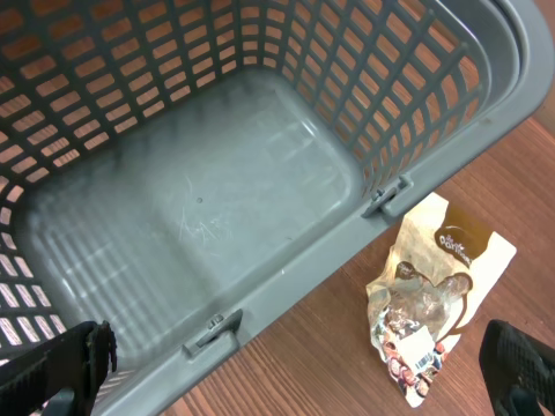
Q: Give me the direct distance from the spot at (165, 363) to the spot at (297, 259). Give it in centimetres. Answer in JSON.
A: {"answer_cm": 7.0}
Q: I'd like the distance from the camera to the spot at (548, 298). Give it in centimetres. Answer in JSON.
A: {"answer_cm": 45.6}
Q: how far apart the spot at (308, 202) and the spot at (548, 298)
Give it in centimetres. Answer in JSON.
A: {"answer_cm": 33.1}
